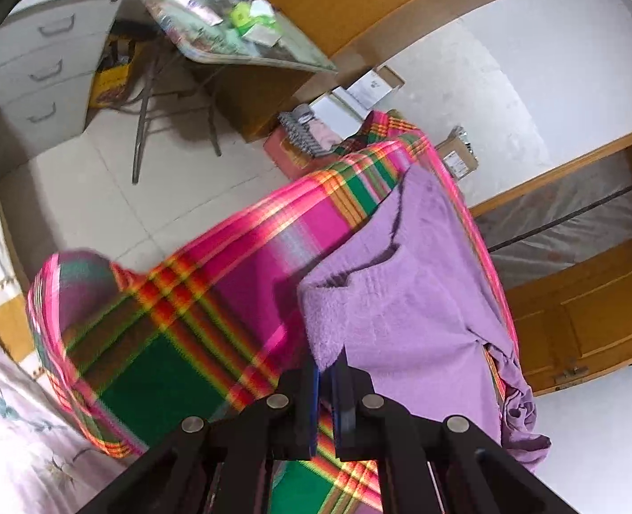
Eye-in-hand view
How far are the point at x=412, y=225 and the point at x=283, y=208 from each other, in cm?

14.7 cm.

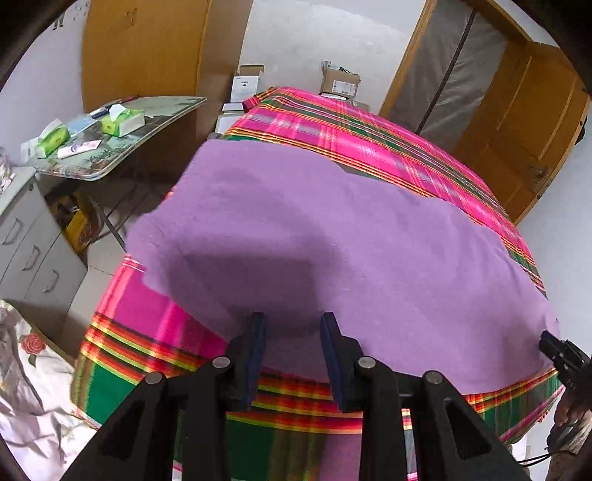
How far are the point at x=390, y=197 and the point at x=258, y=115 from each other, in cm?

26.2 cm.

